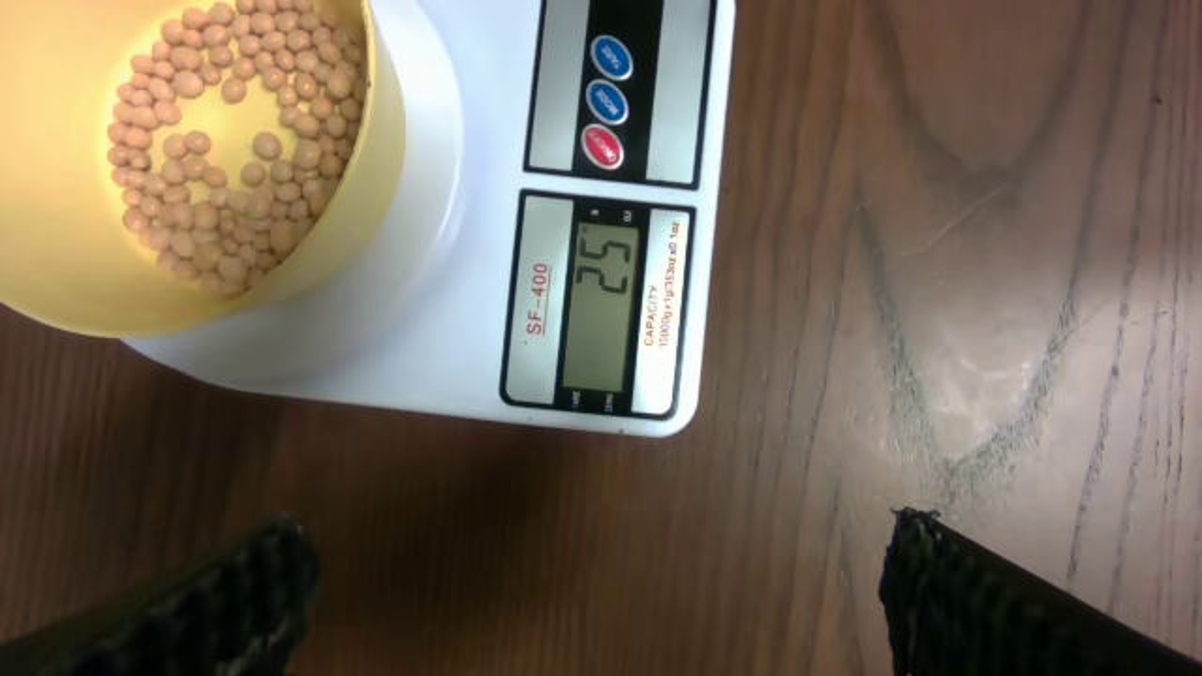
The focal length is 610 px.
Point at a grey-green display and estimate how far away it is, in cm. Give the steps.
Location: (601, 348)
Endpoints: (592, 391), (609, 224)
Span in pixels = sqrt((609 - 592)**2 + (391 - 224)**2) = 168 px
True span ~ 5.4 cm
Distance from the camera = focal length * true span / span in pixels = 610 * 5.4 / 168 = 19.6 cm
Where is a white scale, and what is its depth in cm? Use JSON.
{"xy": [423, 179], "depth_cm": 18.5}
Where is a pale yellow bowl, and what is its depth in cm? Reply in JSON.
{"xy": [55, 188], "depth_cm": 16.7}
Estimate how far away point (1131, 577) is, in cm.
18.9
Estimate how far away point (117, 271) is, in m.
0.17
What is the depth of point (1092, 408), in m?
0.19
